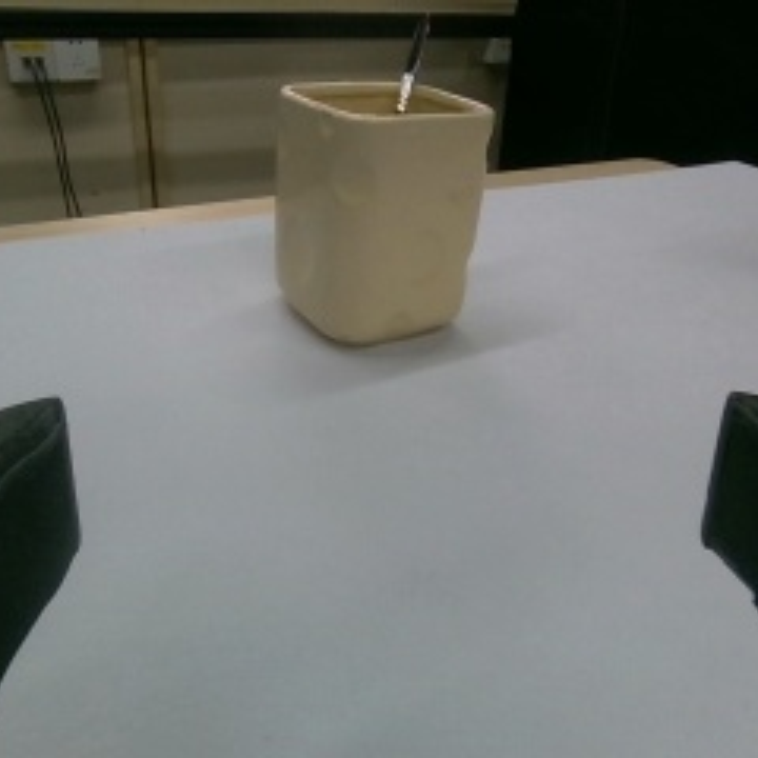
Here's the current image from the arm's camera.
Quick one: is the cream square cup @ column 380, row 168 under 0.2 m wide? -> Yes.
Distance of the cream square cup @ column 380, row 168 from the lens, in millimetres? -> 283 mm.
